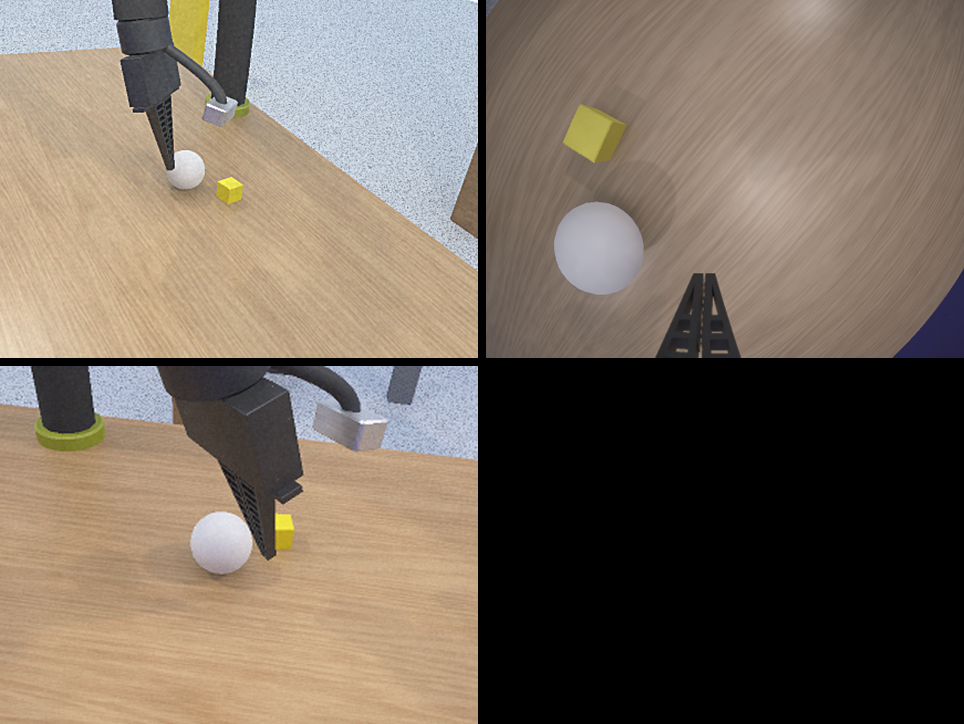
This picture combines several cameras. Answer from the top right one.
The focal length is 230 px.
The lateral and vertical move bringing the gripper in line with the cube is 3 inches to the left and 2 inches up.
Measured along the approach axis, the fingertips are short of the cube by 2 inches.
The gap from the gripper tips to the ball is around 2 inches.
